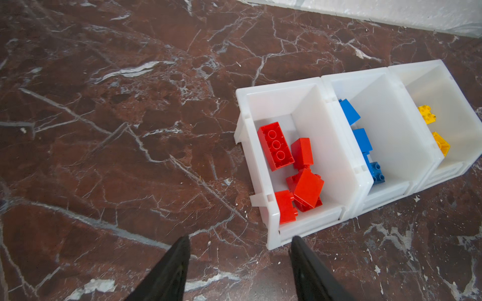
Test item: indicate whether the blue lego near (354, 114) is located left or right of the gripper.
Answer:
Right!
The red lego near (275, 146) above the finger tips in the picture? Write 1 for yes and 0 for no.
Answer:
1.
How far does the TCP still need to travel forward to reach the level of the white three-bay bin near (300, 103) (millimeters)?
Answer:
Roughly 206 mm ahead of the tips.
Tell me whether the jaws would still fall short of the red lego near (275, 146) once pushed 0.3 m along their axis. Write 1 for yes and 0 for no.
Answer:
0
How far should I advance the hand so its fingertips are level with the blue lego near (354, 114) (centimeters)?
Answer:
It's 21.0 cm.
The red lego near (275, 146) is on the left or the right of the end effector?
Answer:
I'm going with right.
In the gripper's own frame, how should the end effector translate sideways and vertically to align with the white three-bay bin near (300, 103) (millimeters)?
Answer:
Move 97 mm right and 28 mm up.
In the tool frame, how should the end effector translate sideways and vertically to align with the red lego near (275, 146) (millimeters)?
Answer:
Move 56 mm right and 26 mm down.
